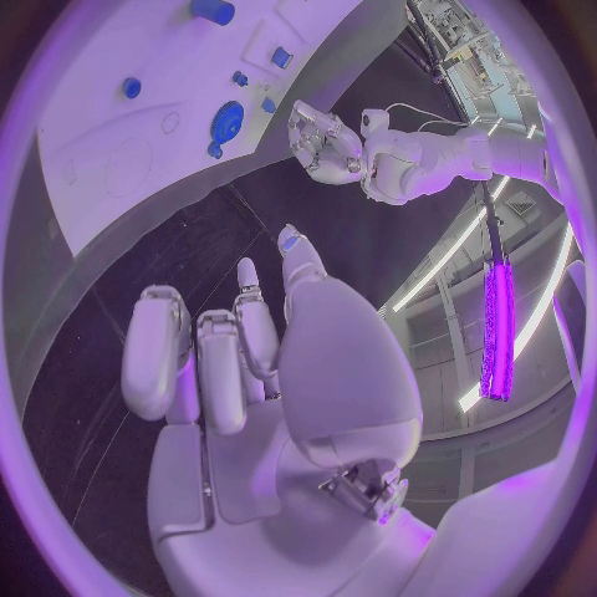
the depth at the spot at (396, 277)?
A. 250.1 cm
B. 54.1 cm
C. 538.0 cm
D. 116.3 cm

D

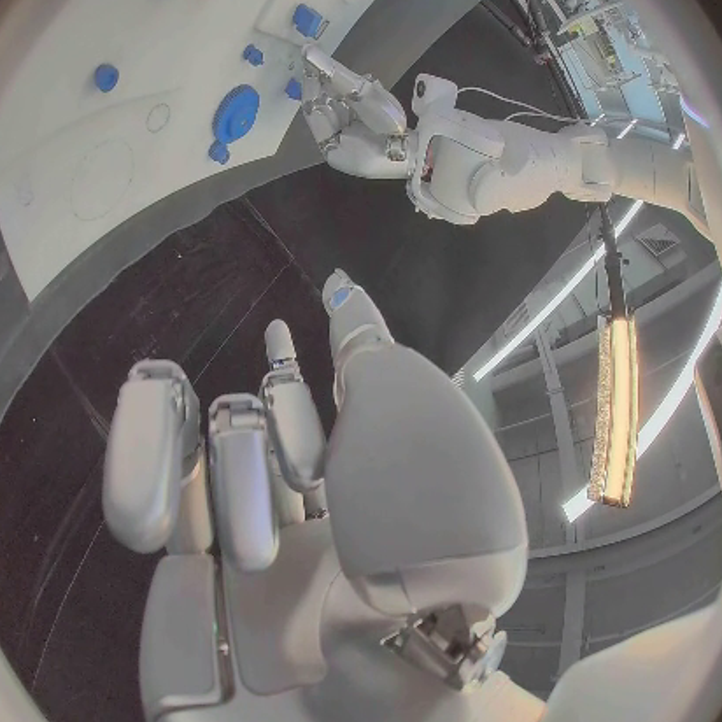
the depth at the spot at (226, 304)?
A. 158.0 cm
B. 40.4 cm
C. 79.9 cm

C

